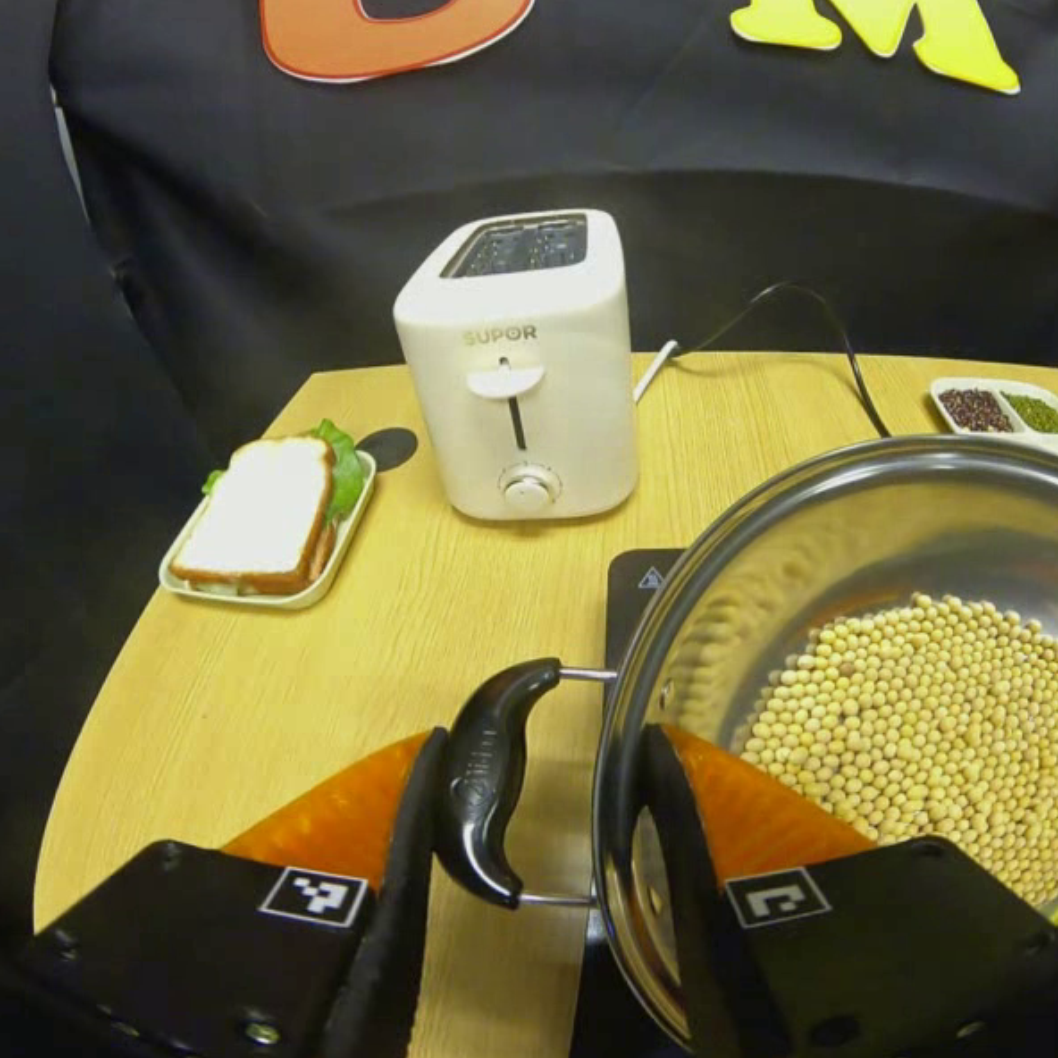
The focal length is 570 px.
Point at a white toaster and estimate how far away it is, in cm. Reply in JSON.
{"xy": [508, 308], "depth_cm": 25.5}
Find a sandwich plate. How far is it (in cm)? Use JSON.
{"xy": [176, 585], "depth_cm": 30.3}
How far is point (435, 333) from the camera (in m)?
0.26
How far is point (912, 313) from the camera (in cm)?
51.4
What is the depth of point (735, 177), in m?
0.44
